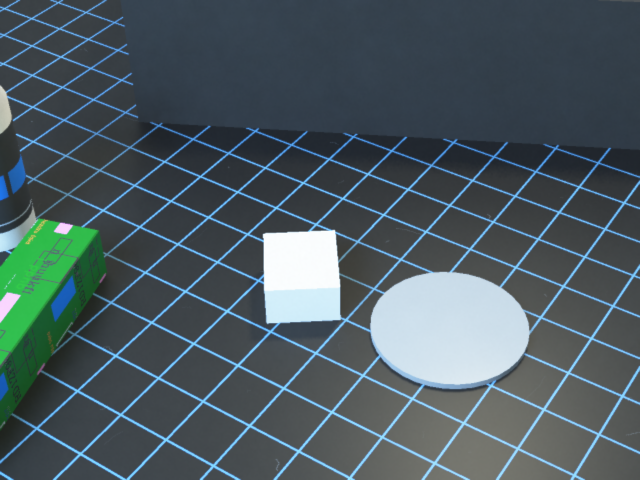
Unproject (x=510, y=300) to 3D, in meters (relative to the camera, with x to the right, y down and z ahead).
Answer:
(0.119, 0.038, 0.703)

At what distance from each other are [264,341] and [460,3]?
0.886 feet

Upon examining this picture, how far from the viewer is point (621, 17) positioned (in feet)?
2.492

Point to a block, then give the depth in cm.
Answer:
(301,277), 68.8 cm

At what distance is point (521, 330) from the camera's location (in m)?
0.683

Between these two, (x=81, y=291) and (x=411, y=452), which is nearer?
(x=411, y=452)

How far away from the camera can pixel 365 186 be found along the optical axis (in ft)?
2.624

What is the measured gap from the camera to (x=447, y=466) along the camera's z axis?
24.08 inches

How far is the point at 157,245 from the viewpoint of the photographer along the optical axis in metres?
0.755

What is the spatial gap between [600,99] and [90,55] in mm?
418

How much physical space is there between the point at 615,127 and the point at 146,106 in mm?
348

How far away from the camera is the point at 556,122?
0.820 m

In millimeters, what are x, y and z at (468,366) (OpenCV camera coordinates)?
(87, 74, 662)

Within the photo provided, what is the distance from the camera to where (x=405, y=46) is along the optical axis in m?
0.794

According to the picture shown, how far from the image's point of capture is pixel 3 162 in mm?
716

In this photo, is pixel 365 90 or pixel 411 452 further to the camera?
pixel 365 90

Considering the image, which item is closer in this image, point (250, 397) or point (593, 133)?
point (250, 397)

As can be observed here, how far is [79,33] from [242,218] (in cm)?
29.5
